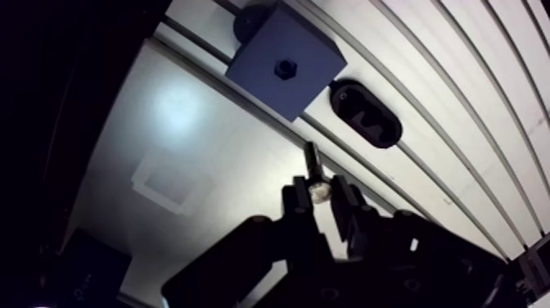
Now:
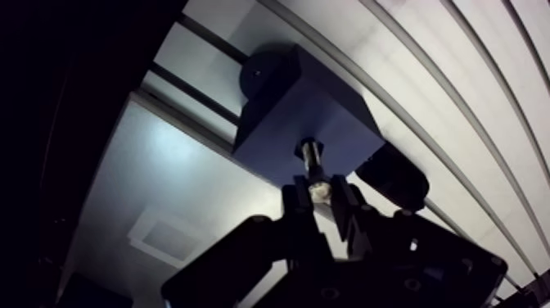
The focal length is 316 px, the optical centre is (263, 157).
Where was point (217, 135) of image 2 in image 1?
[214, 77]
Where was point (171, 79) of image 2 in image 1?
[178, 29]
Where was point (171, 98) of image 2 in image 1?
[178, 45]
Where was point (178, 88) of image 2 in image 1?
[184, 36]
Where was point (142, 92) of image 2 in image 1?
[154, 40]
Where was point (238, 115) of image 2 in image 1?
[231, 58]
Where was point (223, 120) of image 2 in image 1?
[219, 62]
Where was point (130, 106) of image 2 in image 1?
[143, 49]
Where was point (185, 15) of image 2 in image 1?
out of view
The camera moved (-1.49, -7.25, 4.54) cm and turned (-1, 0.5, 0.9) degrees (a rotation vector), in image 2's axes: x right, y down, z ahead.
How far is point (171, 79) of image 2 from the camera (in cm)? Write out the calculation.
In image 1: (178, 29)
Lens distortion: too large to triangulate
Estimated depth ≈ 25.9 cm
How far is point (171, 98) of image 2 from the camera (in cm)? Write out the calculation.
In image 1: (178, 45)
Lens distortion: too large to triangulate
Estimated depth ≈ 26.7 cm
